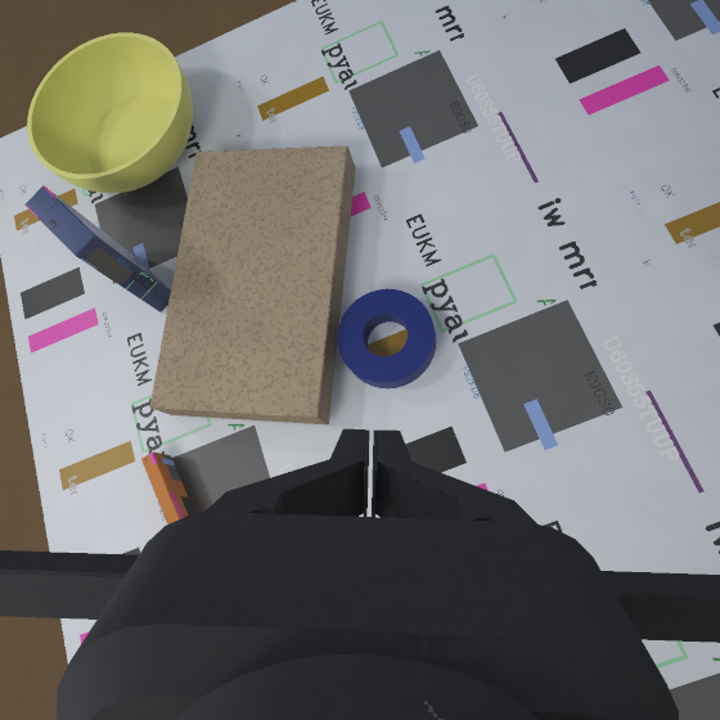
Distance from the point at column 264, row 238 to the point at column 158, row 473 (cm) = 18.6
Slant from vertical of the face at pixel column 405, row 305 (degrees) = 90
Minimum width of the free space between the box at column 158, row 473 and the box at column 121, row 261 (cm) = 11.7
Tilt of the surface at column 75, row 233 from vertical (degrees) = 90
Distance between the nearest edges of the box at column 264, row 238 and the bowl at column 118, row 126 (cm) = 1.6
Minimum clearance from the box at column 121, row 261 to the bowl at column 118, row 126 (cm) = 3.9
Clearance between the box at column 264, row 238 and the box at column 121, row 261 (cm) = 1.3
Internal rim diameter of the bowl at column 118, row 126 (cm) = 13.0
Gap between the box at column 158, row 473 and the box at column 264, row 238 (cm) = 3.0
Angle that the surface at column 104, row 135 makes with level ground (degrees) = 0
